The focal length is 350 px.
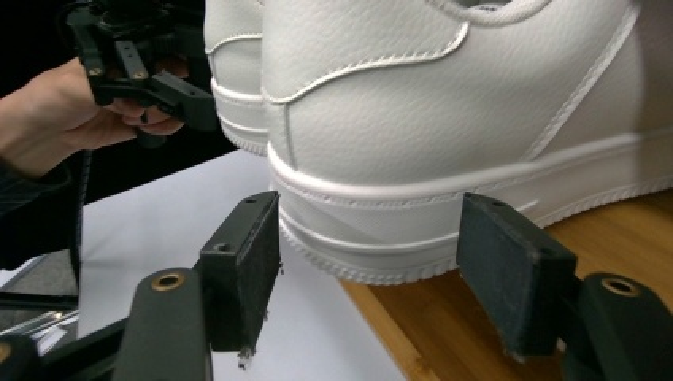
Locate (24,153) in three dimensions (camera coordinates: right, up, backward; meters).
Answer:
(-0.269, 0.032, -0.296)

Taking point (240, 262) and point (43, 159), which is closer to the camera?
point (240, 262)

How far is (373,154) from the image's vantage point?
0.129 metres

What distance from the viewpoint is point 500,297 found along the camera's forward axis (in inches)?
3.18

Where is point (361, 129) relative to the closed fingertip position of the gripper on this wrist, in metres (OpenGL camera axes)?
(0.000, 0.029, -0.014)

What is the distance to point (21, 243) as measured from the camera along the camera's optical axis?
115.5 cm

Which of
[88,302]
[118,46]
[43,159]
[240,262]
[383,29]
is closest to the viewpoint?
[240,262]

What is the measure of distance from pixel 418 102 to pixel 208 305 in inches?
3.67

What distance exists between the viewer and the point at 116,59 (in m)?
0.231

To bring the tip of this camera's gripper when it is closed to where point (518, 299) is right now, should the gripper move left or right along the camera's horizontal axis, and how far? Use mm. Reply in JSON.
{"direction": "right", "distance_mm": 31}

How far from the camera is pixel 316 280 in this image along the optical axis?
1.209 feet

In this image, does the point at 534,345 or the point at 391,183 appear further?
the point at 391,183

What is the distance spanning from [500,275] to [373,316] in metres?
0.256

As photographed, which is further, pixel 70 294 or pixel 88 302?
pixel 70 294

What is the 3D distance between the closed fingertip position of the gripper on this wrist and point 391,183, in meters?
0.027

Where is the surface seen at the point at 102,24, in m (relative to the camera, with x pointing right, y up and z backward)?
(-0.155, 0.110, -0.228)

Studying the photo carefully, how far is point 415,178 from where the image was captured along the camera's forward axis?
0.134 meters

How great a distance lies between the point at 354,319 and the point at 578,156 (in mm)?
241

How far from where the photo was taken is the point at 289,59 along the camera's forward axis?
0.128 metres

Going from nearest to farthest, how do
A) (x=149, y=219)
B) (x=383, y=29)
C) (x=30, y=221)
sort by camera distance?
(x=383, y=29) → (x=149, y=219) → (x=30, y=221)

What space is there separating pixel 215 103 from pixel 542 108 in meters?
0.170

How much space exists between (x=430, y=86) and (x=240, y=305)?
0.094 meters

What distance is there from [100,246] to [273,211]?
0.474 meters

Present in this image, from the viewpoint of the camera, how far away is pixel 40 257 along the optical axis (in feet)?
4.487

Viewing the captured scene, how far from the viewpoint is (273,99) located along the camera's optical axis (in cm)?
13.9

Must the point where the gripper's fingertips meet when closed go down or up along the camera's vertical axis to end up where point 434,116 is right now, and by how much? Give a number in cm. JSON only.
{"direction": "up", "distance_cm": 3.3}

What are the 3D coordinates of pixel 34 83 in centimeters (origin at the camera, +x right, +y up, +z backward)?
(-23.6, 8.4, -26.9)
